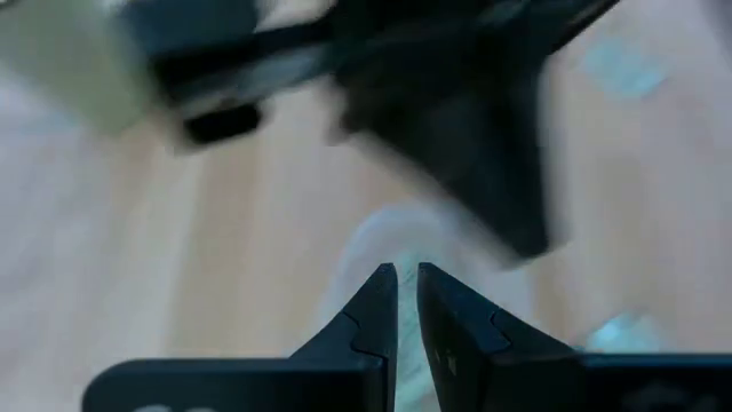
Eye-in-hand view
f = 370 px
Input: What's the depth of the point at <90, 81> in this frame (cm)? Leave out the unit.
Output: 27.6
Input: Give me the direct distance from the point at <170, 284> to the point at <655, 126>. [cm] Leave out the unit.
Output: 36.8
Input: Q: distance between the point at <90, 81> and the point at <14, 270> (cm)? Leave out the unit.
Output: 15.1
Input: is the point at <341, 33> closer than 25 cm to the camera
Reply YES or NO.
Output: YES
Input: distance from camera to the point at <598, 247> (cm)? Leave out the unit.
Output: 23.8
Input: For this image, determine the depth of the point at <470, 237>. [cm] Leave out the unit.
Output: 24.9
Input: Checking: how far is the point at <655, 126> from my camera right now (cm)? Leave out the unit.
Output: 27.1
